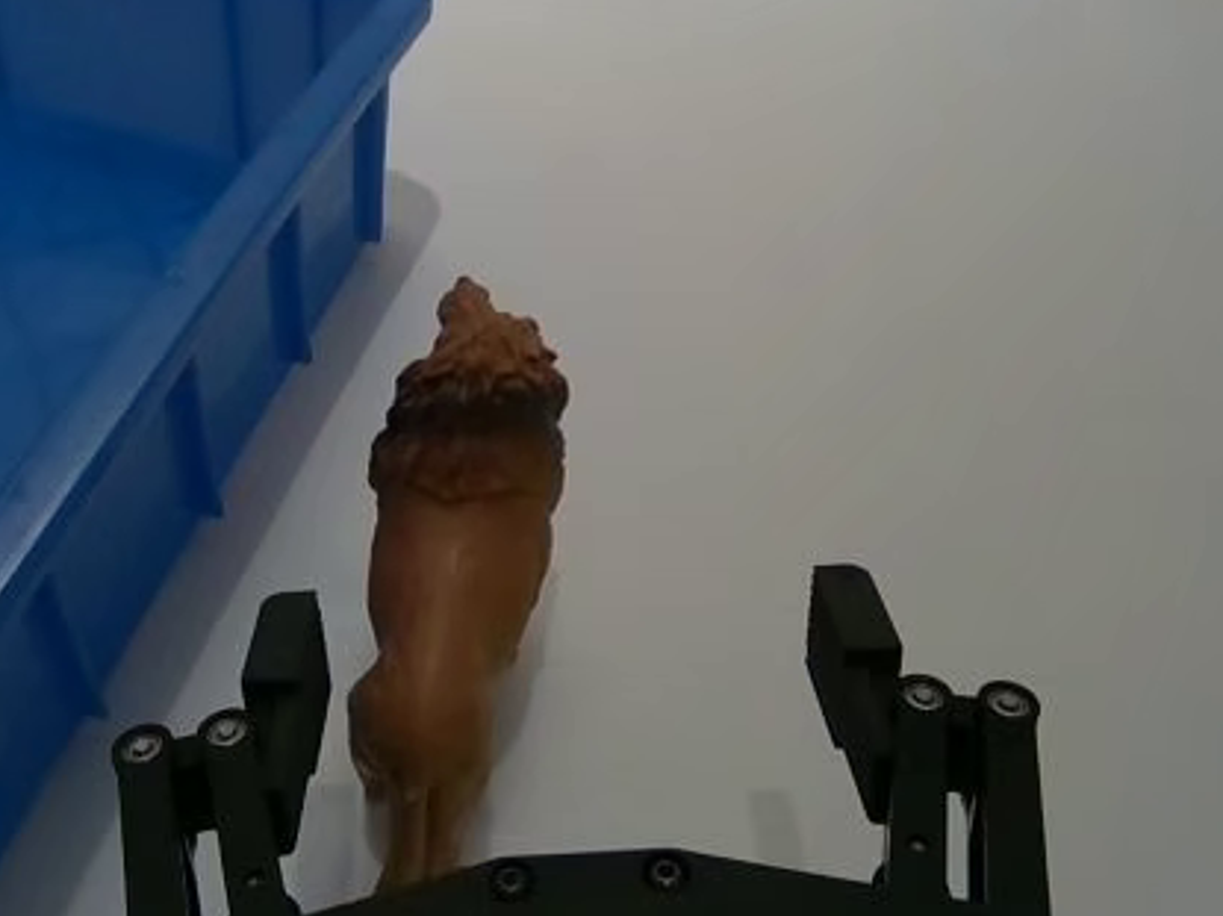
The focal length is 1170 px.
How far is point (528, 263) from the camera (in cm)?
31.9
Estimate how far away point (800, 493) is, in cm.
27.7
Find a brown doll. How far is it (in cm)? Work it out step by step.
Position in the image: (461, 522)
Edges: (371, 576), (541, 591)
Apparent size = √((541 - 371)² + (591 - 576)²) = 171 px
Actual size ≈ 2.9 cm
Depth = focal length × actual size / apparent size = 1170 × 2.9 / 171 = 19.8 cm
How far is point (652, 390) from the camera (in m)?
0.29
